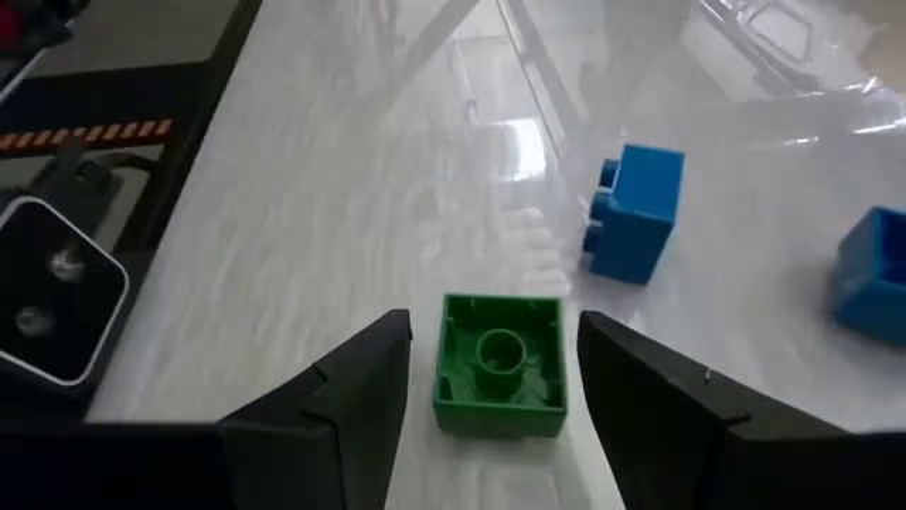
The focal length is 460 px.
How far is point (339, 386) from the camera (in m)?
0.069
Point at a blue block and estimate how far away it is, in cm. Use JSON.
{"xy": [869, 275], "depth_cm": 12.4}
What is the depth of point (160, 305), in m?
0.173
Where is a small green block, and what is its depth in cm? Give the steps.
Pixel: (517, 380)
Edge pixels: (499, 296), (499, 437)
Span in pixels = 437 − 296 = 141 px
Actual span ≈ 3.6 cm
Depth = focal length × actual span ÷ span in pixels = 460 × 3.6 ÷ 141 = 11.7 cm
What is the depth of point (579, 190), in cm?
19.4
